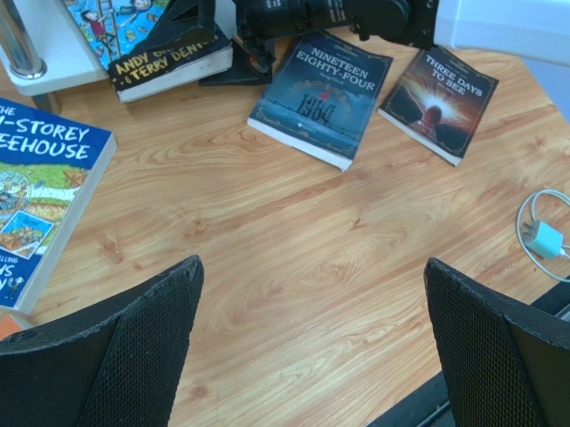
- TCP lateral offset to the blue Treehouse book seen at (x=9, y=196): 29 cm left
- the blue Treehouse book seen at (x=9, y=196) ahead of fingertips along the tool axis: 16 cm
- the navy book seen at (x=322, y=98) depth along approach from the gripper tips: 38 cm
